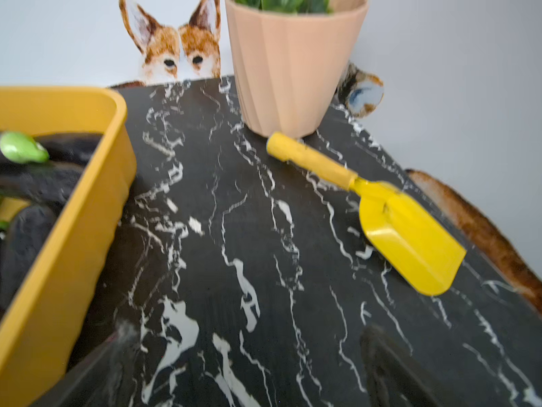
Where does the yellow tray located at (22, 363) sit laterally compared with the fingertips (cm)? -> Left by 10.2 cm
What's the left-right separation from the fingertips to the dark eggplant located at (38, 182) (cm)? -> Left by 17.6 cm
How much up-down offset separates the dark eggplant located at (38, 182) from the TCP's approach line in the tool frame (cm)? -> Up by 2.0 cm
In image space from the wrist cam, does the gripper go up or down toward the yellow tray located at (22, 363)? -> Down
Looking down the gripper's axis, how far ahead of the tips is the dark eggplant located at (38, 182) (cm)? -> 11.2 cm
